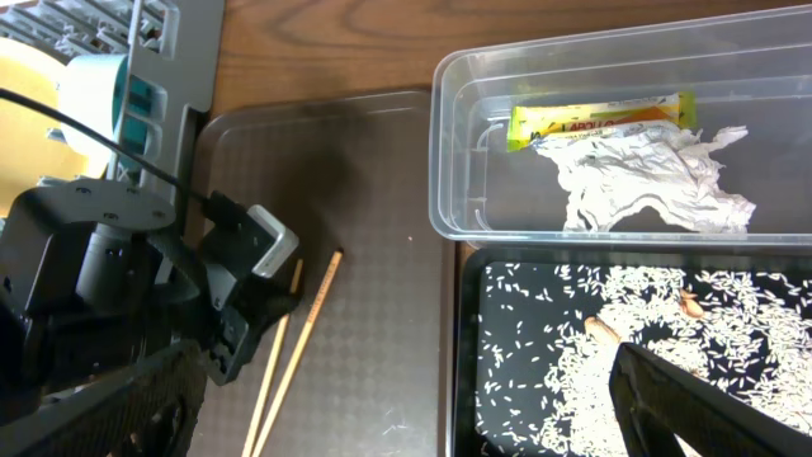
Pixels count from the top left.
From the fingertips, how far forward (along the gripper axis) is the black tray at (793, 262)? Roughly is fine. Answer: 182 mm
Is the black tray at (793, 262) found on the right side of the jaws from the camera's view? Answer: yes
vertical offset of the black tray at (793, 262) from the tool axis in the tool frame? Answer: down by 71 mm
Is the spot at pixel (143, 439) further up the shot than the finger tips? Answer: no
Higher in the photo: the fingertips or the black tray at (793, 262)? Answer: the black tray at (793, 262)
